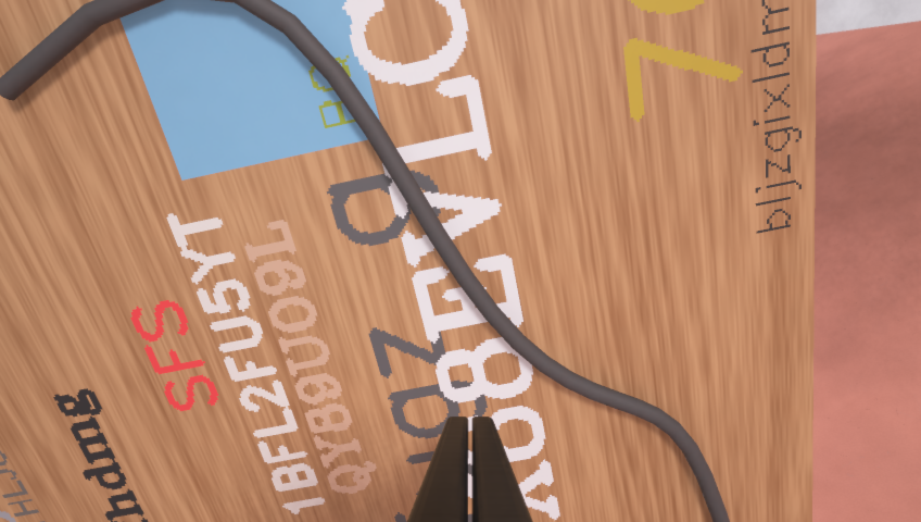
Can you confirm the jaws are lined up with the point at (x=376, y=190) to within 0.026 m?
no
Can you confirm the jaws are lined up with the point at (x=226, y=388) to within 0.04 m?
no
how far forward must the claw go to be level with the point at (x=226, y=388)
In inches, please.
It's 1.0 in.
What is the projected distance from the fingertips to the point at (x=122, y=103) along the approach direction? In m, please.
Close to 0.025 m.
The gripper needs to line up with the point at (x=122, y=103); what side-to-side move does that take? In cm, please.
Looks like 8.3 cm to the left.
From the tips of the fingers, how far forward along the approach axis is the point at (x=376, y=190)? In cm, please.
Something like 2.6 cm.
